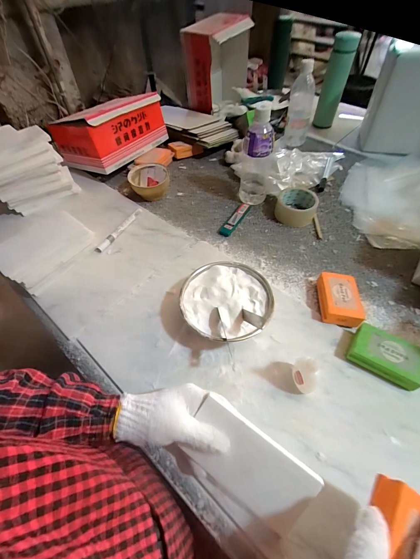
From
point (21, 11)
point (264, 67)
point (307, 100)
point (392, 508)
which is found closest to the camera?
point (392, 508)

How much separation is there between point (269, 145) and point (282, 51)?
1.870ft

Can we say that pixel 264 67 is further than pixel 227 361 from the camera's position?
Yes

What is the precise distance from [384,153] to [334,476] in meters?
0.812

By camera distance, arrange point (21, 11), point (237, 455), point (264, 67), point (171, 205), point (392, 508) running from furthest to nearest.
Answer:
point (21, 11) > point (264, 67) > point (171, 205) > point (237, 455) > point (392, 508)

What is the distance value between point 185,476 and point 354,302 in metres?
0.364

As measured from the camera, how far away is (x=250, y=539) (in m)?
0.293

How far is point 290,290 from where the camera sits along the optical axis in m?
0.495

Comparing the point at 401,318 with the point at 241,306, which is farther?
the point at 401,318

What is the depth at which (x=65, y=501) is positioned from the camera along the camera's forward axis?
0.181 m

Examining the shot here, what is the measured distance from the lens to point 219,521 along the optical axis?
12.03 inches

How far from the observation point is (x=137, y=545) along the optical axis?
21.2cm

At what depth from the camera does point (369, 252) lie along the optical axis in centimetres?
55.2

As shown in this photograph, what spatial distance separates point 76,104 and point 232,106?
182.4cm

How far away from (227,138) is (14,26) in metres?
2.019

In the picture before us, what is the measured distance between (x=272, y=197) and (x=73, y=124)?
52.0 cm

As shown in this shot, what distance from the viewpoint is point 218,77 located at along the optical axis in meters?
0.880

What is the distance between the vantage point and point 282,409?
1.201 feet

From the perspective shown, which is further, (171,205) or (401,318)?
(171,205)

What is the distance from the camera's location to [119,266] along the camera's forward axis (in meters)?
0.529

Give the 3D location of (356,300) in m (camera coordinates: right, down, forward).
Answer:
(0.250, 0.037, 0.450)

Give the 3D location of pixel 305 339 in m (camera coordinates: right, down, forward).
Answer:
(0.153, 0.098, 0.425)

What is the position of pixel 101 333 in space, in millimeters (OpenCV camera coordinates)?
(-184, 91, 447)
